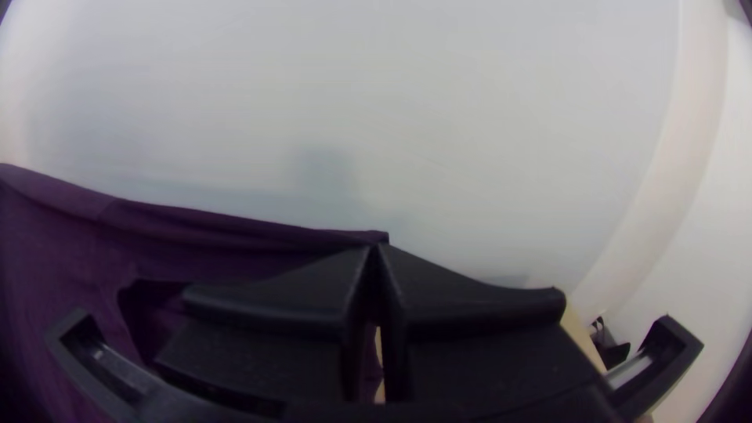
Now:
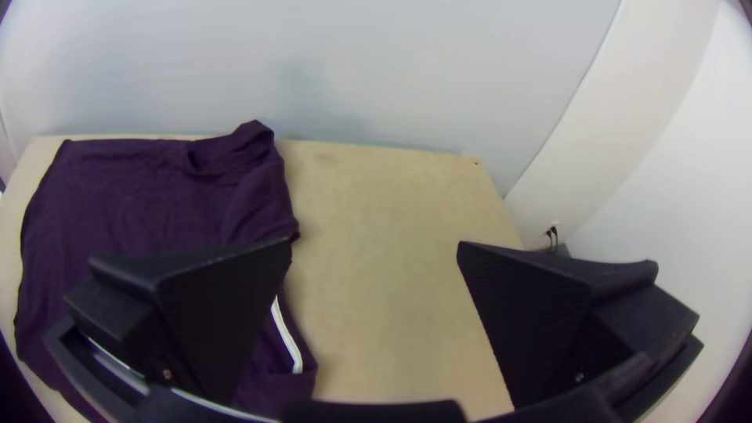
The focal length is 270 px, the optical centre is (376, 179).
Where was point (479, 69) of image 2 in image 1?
[554, 180]
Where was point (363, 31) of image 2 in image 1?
[421, 140]
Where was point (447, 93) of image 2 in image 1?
[517, 216]
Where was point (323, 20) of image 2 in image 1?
[362, 122]
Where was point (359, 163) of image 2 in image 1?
hidden
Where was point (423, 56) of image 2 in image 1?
[495, 172]
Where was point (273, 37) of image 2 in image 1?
[286, 144]
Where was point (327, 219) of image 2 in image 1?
out of view
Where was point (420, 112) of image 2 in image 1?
[483, 243]
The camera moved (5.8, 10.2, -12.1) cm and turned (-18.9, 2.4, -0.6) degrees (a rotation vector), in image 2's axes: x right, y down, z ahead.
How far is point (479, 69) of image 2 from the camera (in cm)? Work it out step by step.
Same point in image 1: (554, 180)
Lens distortion: too large to triangulate
Depth by eye ~ 45.7 cm
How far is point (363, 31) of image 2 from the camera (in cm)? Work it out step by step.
Same point in image 1: (421, 140)
Lens distortion: too large to triangulate
Depth by eye ~ 37.7 cm
